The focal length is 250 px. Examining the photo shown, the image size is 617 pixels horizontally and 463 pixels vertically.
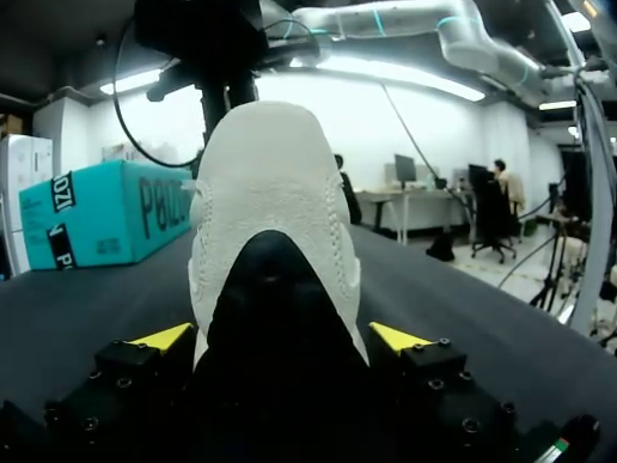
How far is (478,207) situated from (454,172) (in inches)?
44.38

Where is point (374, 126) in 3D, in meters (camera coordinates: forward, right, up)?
(3.414, 1.002, 1.542)

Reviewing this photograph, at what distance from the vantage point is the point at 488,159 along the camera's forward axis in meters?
3.961

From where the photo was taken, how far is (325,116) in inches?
128.20

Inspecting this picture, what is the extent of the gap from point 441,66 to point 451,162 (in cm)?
164.1

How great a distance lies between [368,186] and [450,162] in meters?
1.710

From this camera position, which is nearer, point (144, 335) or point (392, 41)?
point (144, 335)

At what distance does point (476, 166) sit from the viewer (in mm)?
3725

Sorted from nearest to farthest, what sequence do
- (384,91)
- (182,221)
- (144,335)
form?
(144,335)
(182,221)
(384,91)

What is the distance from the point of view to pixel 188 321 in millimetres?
163

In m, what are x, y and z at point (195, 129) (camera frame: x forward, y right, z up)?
(2.912, -1.460, 1.366)

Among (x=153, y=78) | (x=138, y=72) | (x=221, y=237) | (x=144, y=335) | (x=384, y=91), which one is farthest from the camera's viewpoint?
(x=384, y=91)

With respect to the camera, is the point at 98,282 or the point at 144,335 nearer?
the point at 144,335

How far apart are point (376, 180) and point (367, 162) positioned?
284mm

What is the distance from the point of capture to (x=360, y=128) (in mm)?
3378

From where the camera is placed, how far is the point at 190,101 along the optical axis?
2.847 metres

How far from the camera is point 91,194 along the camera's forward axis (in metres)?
0.268

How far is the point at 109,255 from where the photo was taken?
0.292m

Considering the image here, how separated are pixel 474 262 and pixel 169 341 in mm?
3071

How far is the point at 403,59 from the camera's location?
2737 mm

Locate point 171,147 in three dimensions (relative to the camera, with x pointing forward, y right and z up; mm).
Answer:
(2676, -1666, 1060)

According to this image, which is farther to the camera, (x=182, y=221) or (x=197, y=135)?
(x=197, y=135)

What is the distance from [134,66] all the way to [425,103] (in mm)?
4360
